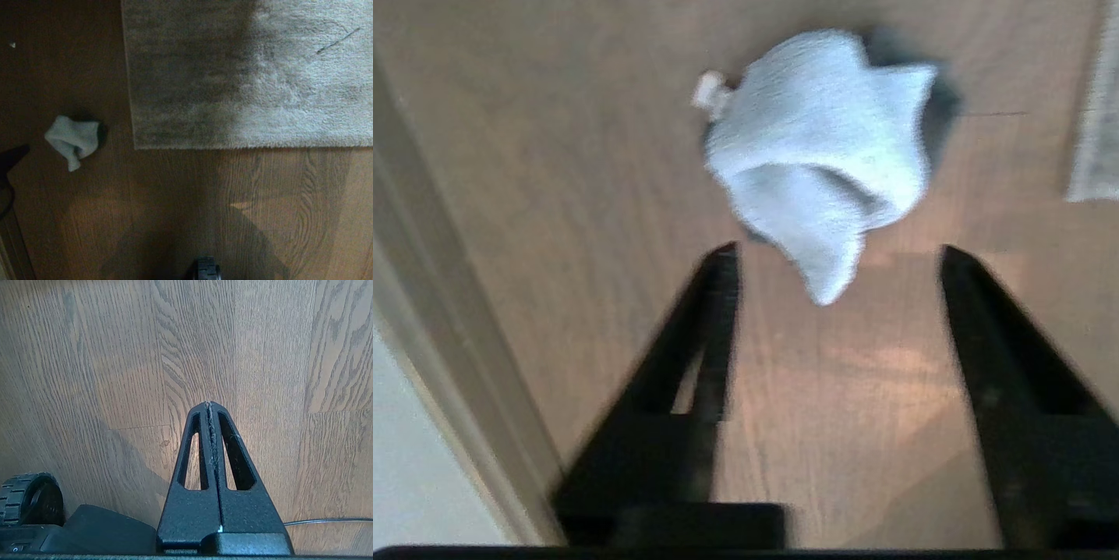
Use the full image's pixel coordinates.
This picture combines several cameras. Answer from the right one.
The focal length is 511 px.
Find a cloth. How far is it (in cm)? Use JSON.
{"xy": [820, 156], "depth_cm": 22.5}
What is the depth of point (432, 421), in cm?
33.3
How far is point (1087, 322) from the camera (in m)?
0.369
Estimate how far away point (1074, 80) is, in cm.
27.4
